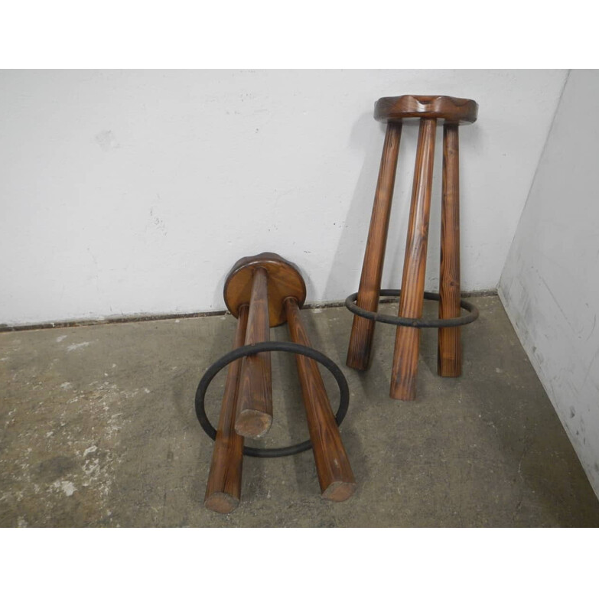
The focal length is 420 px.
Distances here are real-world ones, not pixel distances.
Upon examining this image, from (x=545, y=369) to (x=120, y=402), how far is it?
1461 millimetres

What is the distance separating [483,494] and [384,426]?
12.7 inches

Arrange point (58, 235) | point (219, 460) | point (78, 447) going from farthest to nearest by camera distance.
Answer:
point (58, 235)
point (78, 447)
point (219, 460)

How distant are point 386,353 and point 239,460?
78cm

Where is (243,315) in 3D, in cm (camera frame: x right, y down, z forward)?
(-21, 6, 158)

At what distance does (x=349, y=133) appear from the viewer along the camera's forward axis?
151cm

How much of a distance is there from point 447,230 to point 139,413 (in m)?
1.21

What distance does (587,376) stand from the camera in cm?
120

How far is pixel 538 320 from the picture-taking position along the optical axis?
150cm

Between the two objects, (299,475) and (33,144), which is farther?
(33,144)

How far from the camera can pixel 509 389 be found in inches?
56.6

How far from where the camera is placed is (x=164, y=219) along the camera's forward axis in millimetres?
1629

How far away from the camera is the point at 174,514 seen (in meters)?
1.08

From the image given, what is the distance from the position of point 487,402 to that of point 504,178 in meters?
0.87

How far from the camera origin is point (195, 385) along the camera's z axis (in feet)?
4.86

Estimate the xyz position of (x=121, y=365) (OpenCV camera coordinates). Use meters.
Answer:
(-0.68, 0.25, 1.58)

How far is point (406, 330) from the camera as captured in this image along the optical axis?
53.0 inches

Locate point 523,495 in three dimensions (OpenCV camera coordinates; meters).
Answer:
(0.60, 0.52, 1.11)

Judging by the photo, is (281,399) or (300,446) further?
(281,399)

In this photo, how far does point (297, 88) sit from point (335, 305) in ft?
2.95

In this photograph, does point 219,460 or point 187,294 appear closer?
point 219,460

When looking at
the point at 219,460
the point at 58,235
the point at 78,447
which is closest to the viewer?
the point at 219,460

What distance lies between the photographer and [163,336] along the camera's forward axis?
174cm
